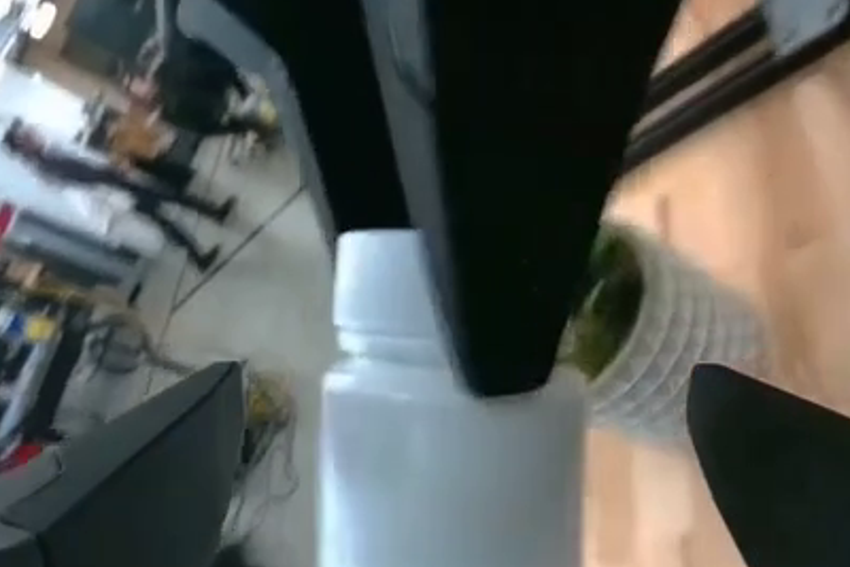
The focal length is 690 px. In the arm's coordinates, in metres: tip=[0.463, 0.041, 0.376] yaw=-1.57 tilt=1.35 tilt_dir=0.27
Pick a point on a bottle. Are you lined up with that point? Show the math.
Bottle: pixel (451, 466)
Going straight down, the gripper lands at: (471, 393)
Error right in the image ≈ 0.005 m (measured in the arm's xy plane; from this camera angle, the point appears left of the landing spot)
Error up in the image ≈ -0.020 m
Image right, in the arm's axes = (cos(yaw), sin(yaw)) = (cos(-1.57), sin(-1.57)) = (0.001, -1.000)
Image up, in the arm's axes = (-sin(yaw), cos(yaw)) = (1.000, 0.001)
Move = error right × image right + error up × image up = 0.005 × (0.001, -1.000) + (-0.020) × (1.000, 0.001) = (-0.020, -0.005) m
New position = tip + move = (0.463, 0.041) + (-0.020, -0.005) = (0.443, 0.036) m
Distance to move = √((-0.020)² + (-0.005)²) = 0.021 m
Lined up (within 0.02 m)? 0.021 ≥ 0.02, so no
